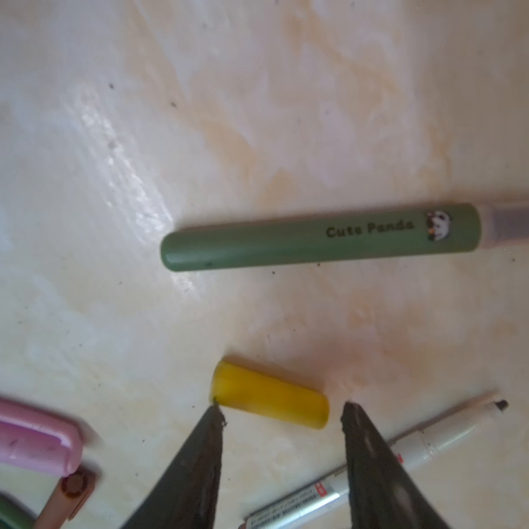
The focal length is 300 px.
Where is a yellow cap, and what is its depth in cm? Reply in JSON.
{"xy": [270, 394], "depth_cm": 10.0}
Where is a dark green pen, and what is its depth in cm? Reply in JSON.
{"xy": [318, 237], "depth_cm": 7.4}
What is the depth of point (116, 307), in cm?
9.3
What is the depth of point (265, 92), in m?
0.068
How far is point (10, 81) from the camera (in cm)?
6.7
